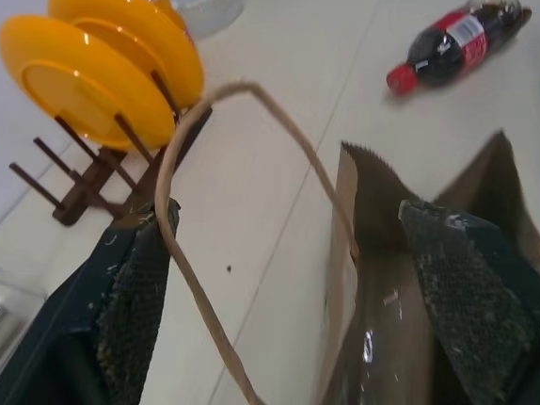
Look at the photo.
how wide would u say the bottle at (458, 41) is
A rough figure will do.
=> My estimate is 6 centimeters.
